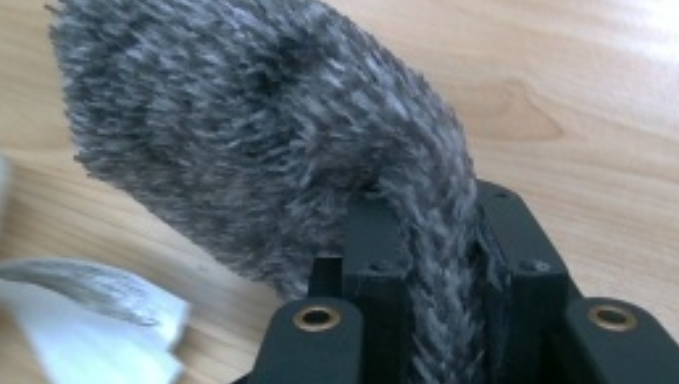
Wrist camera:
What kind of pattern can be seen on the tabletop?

The tabletop has a light wood grain pattern.

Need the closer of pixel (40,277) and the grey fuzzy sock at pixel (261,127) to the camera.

The grey fuzzy sock at pixel (261,127)

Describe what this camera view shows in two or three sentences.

A black gripper is holding a fuzzy grey piece of fabric between its jaws above a light wooden surface. A crumpled white item with a grey patch lies at the lower left, and another pale object is partly visible at the left edge.

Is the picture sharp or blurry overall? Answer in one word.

Blurry

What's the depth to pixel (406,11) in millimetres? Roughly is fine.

225 millimetres

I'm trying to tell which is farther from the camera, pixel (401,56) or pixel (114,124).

Pixel (401,56)

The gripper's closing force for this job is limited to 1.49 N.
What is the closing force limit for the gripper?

1.49 N

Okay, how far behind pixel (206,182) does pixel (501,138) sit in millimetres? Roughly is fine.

72 millimetres

